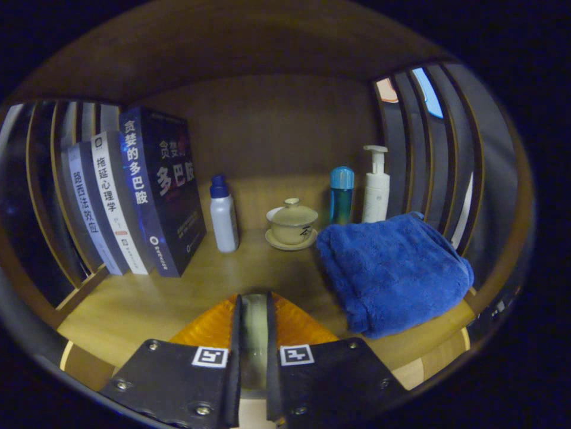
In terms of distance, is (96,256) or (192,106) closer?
(96,256)

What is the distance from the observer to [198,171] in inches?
13.04

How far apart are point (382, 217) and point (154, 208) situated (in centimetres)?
35.8

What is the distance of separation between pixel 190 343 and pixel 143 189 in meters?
0.194

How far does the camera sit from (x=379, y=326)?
4.91 inches

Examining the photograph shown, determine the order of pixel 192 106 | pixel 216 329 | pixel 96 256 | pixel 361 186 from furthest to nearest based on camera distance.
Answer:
pixel 361 186, pixel 192 106, pixel 96 256, pixel 216 329

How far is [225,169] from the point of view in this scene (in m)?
0.341

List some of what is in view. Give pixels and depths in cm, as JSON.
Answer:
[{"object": "blue cap", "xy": [219, 189], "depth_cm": 26.4}, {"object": "saucer", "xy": [287, 247], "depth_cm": 29.6}]

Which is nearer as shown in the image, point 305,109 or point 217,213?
point 217,213

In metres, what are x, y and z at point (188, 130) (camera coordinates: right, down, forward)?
(-0.166, -0.177, 0.288)

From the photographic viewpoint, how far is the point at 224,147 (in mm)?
327

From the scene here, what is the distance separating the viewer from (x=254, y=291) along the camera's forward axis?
0.214 meters

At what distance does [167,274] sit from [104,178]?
0.177m

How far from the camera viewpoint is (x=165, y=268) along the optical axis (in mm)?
221

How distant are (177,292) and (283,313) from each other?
17.1cm

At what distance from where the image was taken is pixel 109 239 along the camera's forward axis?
19.1cm

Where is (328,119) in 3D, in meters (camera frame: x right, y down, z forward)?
(0.091, -0.211, 0.334)

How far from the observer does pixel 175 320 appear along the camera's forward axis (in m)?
0.156
